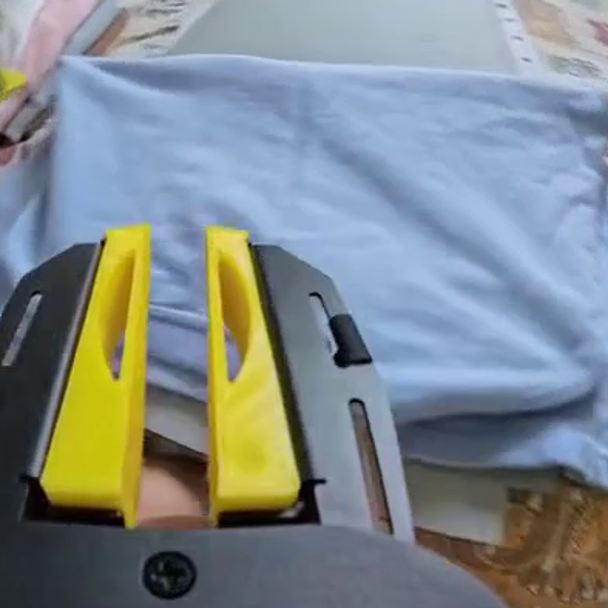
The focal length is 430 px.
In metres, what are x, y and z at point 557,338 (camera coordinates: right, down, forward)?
(0.171, 0.027, 0.276)

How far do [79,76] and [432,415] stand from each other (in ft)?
1.617

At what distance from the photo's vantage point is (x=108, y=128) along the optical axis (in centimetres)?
41.4

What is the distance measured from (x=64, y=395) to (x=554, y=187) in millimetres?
397

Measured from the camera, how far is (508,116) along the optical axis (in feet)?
1.249

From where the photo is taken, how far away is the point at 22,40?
0.407 metres

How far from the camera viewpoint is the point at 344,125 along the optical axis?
385mm

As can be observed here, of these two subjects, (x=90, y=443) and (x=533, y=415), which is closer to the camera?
(x=90, y=443)

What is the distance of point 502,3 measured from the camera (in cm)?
58.3

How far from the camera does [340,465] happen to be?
0.231ft

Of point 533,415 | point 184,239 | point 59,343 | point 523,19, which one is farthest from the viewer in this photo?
point 523,19

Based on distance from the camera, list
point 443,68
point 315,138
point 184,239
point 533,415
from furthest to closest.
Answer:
1. point 443,68
2. point 315,138
3. point 184,239
4. point 533,415

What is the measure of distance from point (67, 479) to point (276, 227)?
0.909 feet

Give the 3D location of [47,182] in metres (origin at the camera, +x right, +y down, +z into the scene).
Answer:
(-0.258, -0.121, 0.375)

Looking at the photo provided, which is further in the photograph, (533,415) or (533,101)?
(533,101)

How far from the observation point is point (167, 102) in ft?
1.428

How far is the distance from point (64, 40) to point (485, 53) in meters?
0.584

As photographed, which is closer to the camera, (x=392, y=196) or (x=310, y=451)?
(x=310, y=451)

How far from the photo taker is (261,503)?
0.065 m

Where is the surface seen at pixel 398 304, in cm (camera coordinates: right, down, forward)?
(6.3, 0.1, 29.2)

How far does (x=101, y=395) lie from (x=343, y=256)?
0.841 feet

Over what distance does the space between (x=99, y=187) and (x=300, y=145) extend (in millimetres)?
191

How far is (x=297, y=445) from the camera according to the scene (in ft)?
0.235
